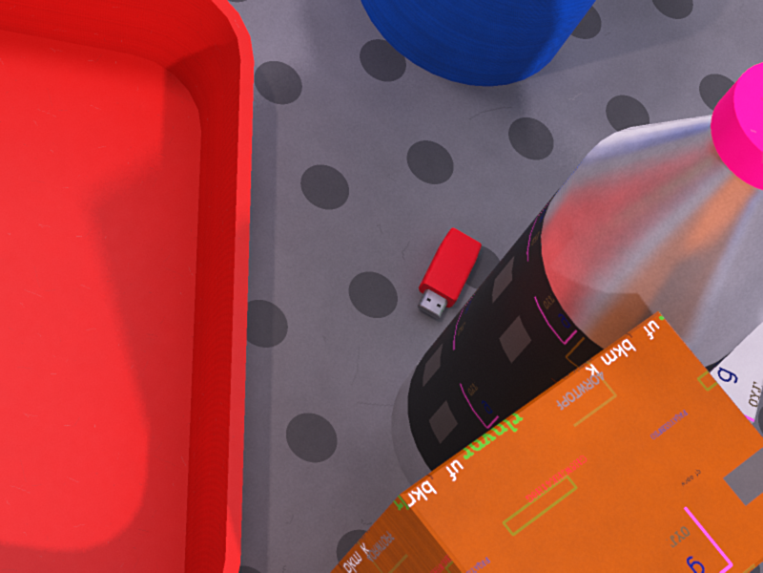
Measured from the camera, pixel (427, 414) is 76.0 cm away.
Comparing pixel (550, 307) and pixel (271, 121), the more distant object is pixel (271, 121).
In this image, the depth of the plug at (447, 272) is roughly 81.3 cm.
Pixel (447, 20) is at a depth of 83.0 cm.
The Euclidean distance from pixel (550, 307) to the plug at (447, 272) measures 13.0 cm.
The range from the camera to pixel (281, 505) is 76.3 cm.
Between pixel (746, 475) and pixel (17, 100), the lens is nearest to pixel (746, 475).
